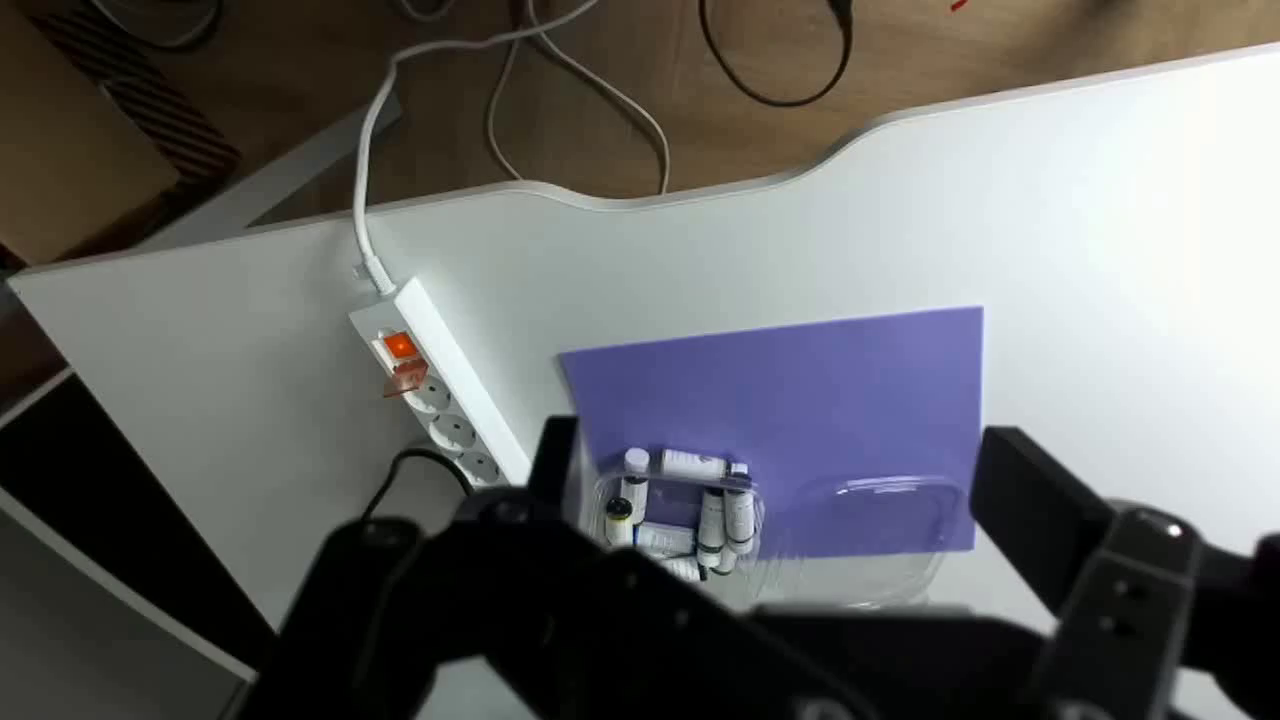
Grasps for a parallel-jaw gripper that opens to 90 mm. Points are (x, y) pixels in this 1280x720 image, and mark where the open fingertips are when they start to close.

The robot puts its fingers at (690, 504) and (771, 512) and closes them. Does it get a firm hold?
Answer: Yes

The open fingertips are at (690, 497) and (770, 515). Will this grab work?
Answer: Yes

